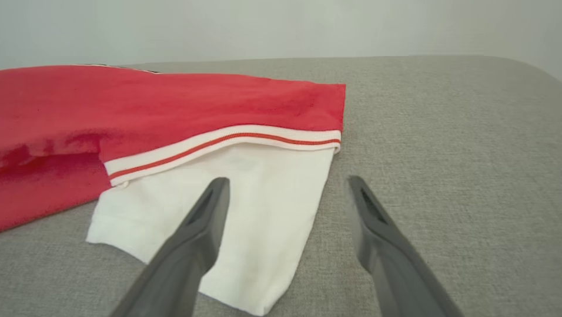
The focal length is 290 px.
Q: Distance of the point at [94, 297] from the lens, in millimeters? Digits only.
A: 154
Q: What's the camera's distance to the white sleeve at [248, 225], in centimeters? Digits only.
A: 17.7
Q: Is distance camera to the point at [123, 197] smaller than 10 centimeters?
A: No
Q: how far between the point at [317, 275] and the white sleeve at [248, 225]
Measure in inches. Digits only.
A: 2.0
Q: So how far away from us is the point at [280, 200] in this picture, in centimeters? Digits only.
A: 18.9
